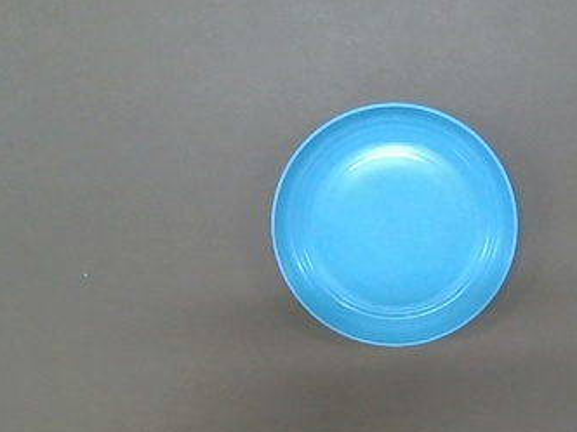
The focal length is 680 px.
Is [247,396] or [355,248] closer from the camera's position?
[355,248]

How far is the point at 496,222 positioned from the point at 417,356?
135 mm

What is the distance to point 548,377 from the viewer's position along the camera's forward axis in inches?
21.84

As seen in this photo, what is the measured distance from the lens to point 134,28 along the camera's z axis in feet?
1.884

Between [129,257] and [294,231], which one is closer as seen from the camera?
[294,231]

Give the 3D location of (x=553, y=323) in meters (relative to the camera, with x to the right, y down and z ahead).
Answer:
(0.226, 0.092, 0.549)

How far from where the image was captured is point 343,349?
1.899 feet

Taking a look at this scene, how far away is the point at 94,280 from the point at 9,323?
9.0 cm

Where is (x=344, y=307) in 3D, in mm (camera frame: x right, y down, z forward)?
(48, 77, 560)

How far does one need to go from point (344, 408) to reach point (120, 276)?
227 mm

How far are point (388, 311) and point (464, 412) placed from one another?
0.381ft

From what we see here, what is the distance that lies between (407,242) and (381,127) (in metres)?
0.096

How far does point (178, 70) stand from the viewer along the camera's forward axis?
573mm

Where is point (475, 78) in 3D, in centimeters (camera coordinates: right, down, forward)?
(15.1, -11.1, 53.7)

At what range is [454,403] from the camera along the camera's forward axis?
57.0 cm

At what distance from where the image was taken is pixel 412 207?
550mm

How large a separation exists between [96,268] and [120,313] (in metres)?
0.044

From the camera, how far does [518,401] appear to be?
0.561m

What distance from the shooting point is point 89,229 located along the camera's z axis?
0.600 m

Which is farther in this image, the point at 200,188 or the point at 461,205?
the point at 200,188

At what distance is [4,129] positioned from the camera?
601 millimetres
